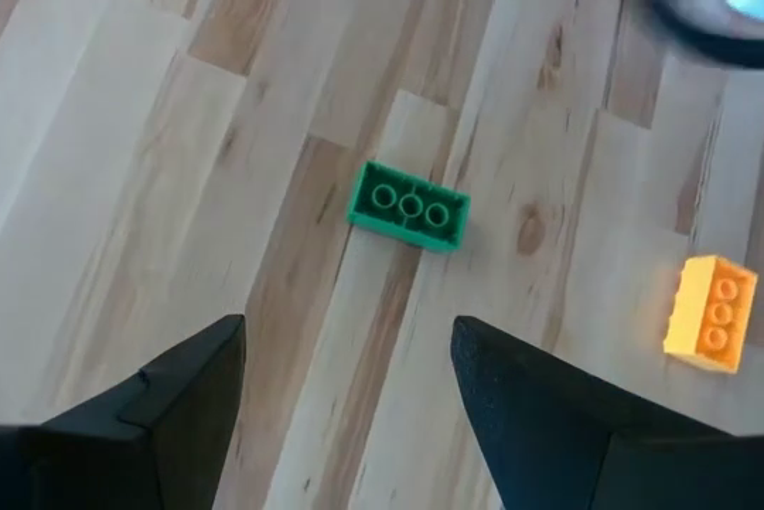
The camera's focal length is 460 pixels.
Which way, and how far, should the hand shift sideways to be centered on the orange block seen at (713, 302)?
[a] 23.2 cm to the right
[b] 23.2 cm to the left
a
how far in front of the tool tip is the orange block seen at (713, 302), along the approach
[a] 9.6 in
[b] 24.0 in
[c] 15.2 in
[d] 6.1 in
d
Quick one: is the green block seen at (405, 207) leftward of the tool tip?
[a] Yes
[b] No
b
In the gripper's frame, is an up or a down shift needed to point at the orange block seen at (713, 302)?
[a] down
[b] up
a
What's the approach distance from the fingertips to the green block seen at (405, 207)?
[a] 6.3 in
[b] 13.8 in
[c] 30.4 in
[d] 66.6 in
a
